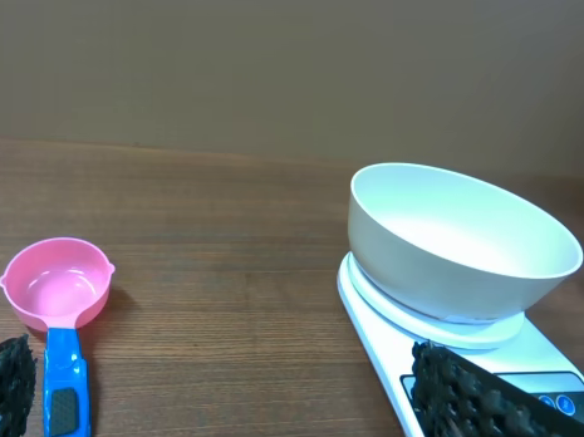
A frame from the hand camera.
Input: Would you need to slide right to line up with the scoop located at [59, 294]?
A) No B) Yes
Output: A
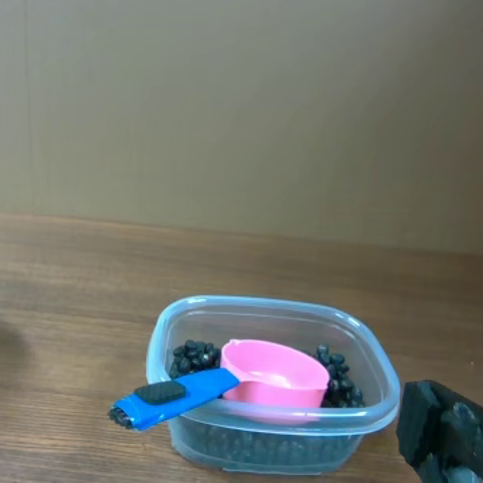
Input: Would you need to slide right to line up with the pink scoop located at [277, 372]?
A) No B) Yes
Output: B
